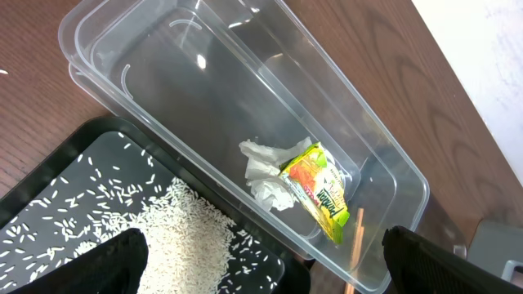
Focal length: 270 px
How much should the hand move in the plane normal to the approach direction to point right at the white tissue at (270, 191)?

0.7 cm right; 8.2 cm down.

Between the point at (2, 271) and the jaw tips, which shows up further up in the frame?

The jaw tips.

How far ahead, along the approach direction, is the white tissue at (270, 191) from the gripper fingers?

Approximately 14.6 cm.

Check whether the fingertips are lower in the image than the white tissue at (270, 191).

Yes.

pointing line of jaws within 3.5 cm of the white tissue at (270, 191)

No.

